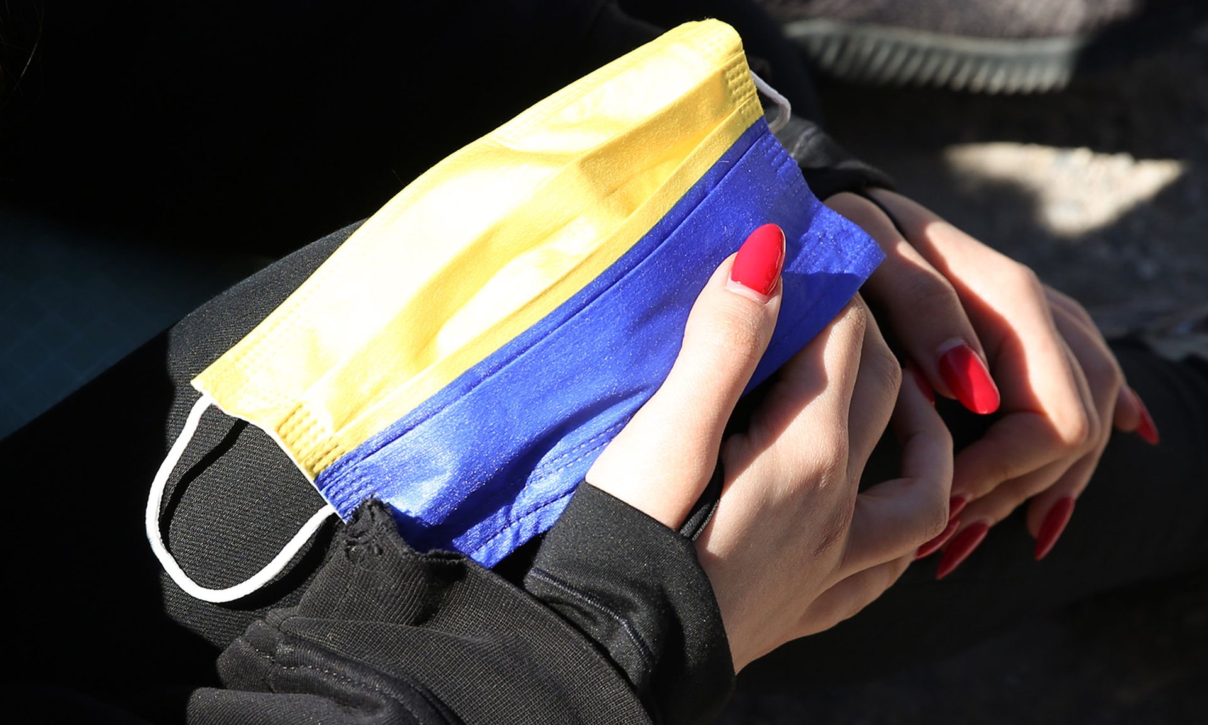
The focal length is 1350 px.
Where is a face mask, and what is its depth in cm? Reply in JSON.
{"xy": [527, 304], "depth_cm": 37.8}
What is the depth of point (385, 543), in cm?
36.1
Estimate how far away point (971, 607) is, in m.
0.565
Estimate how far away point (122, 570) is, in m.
0.391
